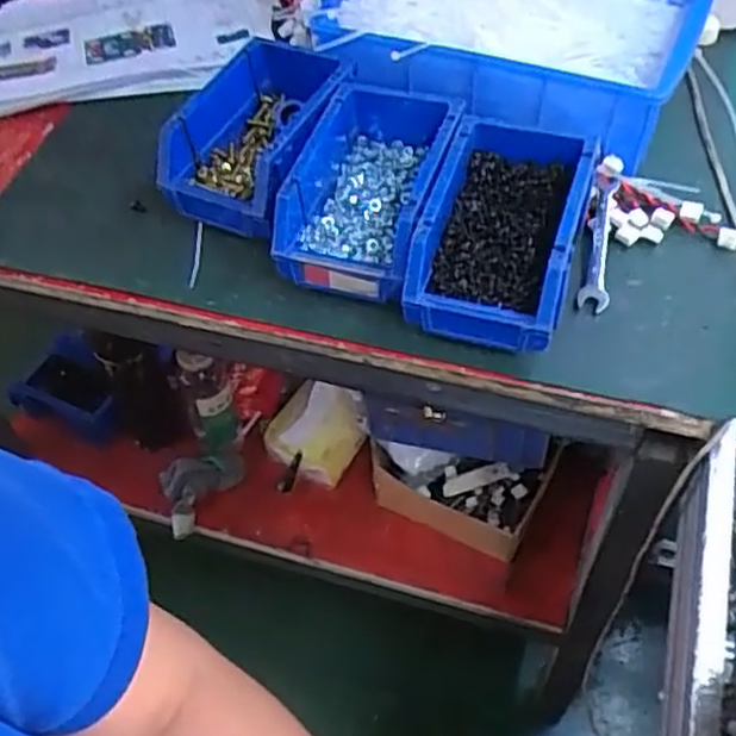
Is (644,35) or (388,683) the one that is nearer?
(644,35)

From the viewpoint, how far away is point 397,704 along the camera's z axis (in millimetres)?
1225

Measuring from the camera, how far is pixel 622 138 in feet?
2.005

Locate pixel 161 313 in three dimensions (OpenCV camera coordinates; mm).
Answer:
(-156, -41, 593)

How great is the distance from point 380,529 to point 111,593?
0.592m

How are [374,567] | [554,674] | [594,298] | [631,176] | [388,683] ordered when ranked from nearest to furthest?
[594,298], [631,176], [374,567], [554,674], [388,683]

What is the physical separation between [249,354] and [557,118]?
303 millimetres

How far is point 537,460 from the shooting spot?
31.96 inches

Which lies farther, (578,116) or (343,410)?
(343,410)

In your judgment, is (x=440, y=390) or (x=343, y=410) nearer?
(x=440, y=390)

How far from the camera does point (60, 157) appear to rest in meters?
0.707

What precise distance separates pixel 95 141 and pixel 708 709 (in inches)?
25.93

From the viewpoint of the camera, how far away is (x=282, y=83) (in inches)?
25.92

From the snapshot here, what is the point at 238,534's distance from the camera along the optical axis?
92.2 cm

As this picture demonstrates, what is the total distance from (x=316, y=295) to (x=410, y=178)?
12.8 cm

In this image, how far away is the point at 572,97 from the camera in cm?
58.6

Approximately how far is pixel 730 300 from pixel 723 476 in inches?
5.18

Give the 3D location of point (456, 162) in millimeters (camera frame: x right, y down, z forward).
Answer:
(62, -144, 550)

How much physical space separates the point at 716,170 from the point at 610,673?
79.8 centimetres

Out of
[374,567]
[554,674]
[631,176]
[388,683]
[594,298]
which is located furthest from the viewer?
[388,683]

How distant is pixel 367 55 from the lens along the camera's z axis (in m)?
0.623

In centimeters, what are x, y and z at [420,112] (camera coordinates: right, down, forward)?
(4.1, -19.6, 60.0)

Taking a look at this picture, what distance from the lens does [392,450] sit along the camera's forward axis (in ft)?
2.845
